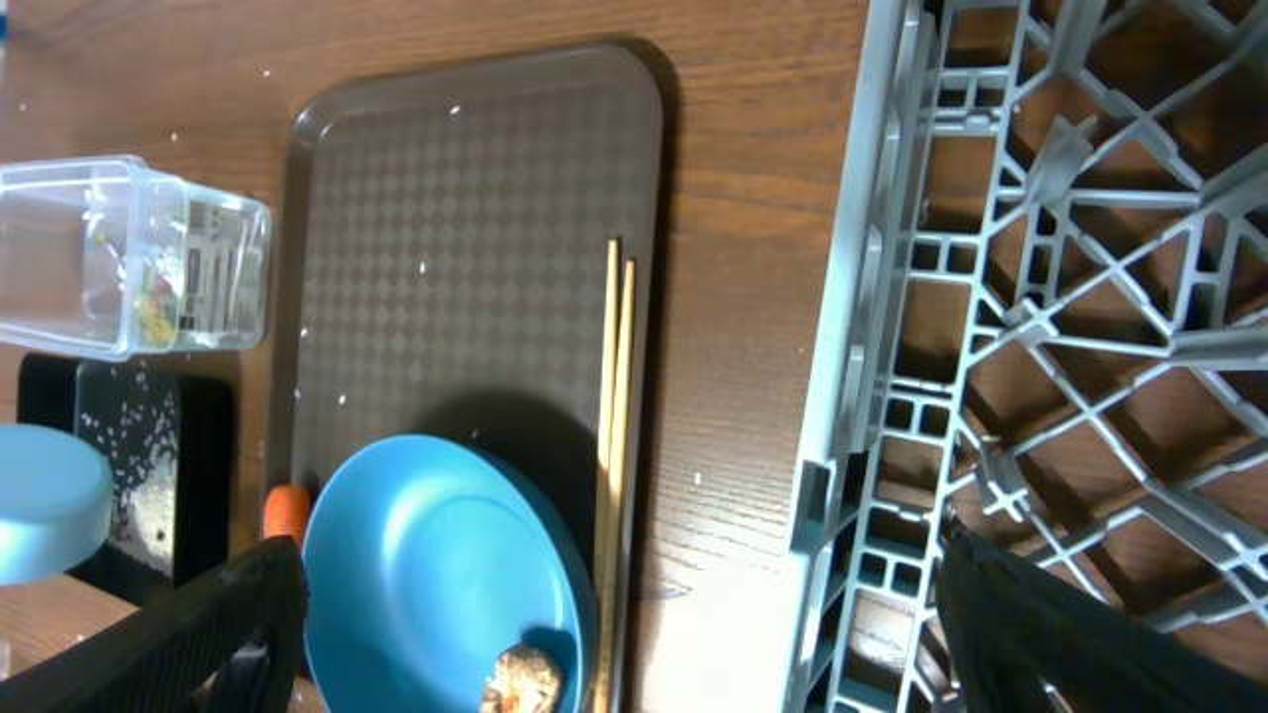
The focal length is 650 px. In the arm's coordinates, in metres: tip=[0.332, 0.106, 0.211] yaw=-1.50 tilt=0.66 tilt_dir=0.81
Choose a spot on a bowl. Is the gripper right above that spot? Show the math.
Bowl: pixel (442, 561)
Going straight down, the gripper lands at: (809, 478)
Offset right in the picture ≈ -0.241 m
Offset up in the picture ≈ -0.082 m
Picture right, in the arm's axes = (cos(yaw), sin(yaw)) = (cos(-1.50), sin(-1.50)) = (0.071, -0.997)
Picture up, in the arm's axes = (-sin(yaw), cos(yaw)) = (0.997, 0.071)
Move = offset right * picture right + offset up * picture up = -0.241 * (0.071, -0.997) + (-0.082) * (0.997, 0.071) = (-0.099, 0.234) m
Goal = tip + move = (0.332, 0.106) + (-0.099, 0.234) = (0.233, 0.340) m
Length of the move = sqrt((-0.099)^2 + 0.234^2) = 0.254 m
Lined up (within 0.02 m)? 0.254 >= 0.02, so no
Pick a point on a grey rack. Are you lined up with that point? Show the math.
Grey rack: pixel (1033, 191)
Going straight down, the gripper lands at: (809, 478)
Offset right in the picture ≈ 0.067 m
Offset up in the picture ≈ 0.098 m
Picture right, in the arm's axes = (cos(yaw), sin(yaw)) = (cos(-1.50), sin(-1.50)) = (0.071, -0.997)
Picture up, in the arm's axes = (-sin(yaw), cos(yaw)) = (0.997, 0.071)
Move = offset right * picture right + offset up * picture up = 0.067 * (0.071, -0.997) + 0.098 * (0.997, 0.071) = (0.102, -0.060) m
Goal = tip + move = (0.332, 0.106) + (0.102, -0.060) = (0.434, 0.046) m
Length of the move = sqrt(0.102^2 + (-0.060)^2) = 0.118 m
Lined up (within 0.02 m)? 0.118 >= 0.02, so no
